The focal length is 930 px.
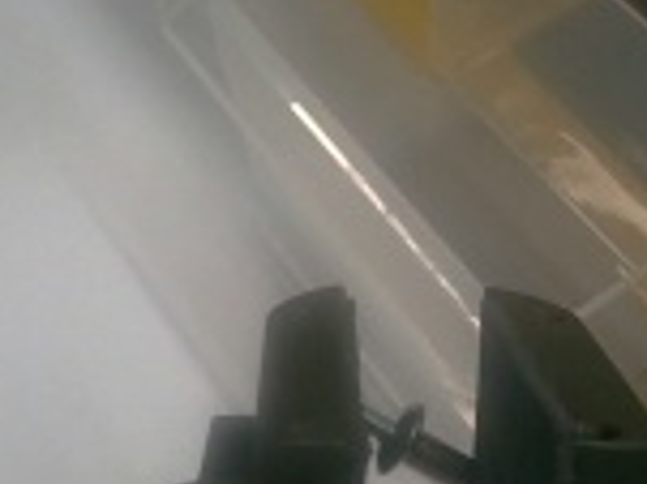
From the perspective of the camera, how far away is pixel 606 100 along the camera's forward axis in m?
0.235

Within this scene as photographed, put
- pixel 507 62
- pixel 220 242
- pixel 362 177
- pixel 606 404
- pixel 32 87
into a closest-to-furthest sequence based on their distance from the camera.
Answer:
pixel 606 404 < pixel 362 177 < pixel 507 62 < pixel 220 242 < pixel 32 87

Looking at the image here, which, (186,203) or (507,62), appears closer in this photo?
(507,62)

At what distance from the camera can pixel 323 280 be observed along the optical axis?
0.929 feet

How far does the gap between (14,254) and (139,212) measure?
0.135 feet

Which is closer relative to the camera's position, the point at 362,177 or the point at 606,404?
the point at 606,404

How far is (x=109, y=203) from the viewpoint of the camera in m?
0.304

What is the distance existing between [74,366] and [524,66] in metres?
0.154

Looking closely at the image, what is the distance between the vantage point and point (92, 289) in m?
0.287

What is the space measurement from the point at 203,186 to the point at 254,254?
32 mm

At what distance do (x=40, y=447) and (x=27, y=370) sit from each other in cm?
2.5

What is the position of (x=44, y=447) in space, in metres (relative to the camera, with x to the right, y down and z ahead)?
(-0.079, 0.059, 0.260)

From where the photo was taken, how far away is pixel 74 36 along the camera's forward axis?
0.342 m

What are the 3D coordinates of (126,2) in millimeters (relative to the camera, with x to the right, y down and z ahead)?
(-72, -87, 350)

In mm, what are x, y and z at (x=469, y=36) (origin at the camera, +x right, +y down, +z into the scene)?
(41, -57, 268)

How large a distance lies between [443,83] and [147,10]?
0.112 m

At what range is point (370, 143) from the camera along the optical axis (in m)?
0.311

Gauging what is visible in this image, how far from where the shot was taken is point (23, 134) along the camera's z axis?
32.0 centimetres

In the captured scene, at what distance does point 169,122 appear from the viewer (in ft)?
1.049

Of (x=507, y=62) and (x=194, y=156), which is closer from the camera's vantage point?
(x=507, y=62)

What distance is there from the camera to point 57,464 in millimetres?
257

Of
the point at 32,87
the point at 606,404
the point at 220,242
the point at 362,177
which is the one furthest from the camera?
the point at 32,87

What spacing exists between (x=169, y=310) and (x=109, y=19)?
12.3 cm
